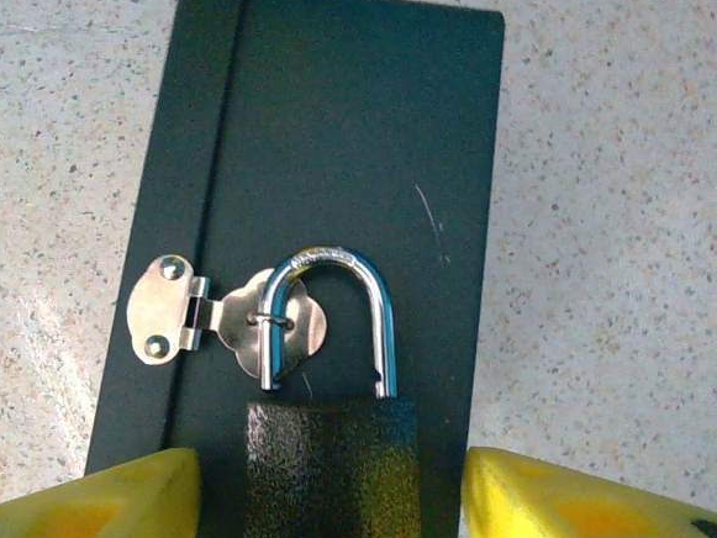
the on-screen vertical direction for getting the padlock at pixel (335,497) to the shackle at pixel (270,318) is up
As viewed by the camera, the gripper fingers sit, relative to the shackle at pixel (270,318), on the right.
